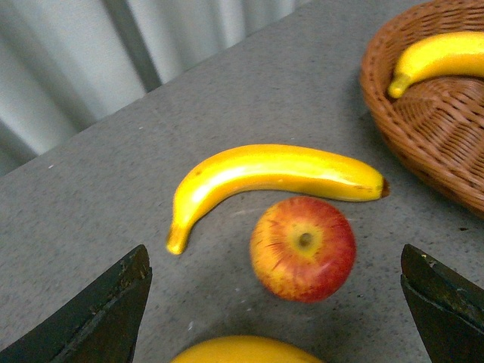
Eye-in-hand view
<question>distance left right from fingers to the apple? (Unit: cm)</question>
<answer>3.0 to the right</answer>
<question>Give me the side offset to the wicker basket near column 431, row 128, measured from the fingertips. (Unit: cm)</question>
<answer>17.2 to the right</answer>
<question>From fingertips to the yellow banana near column 298, row 169, what's the distance? (Unit: cm) Number only.</question>
<answer>16.1</answer>
<question>How far ahead, along the approach direction, is the apple from the gripper fingers? (Unit: cm) Number only.</question>
<answer>6.7</answer>
<question>how much further forward from fingertips to the wicker basket
(Unit: cm) Number only.</question>
<answer>19.7</answer>
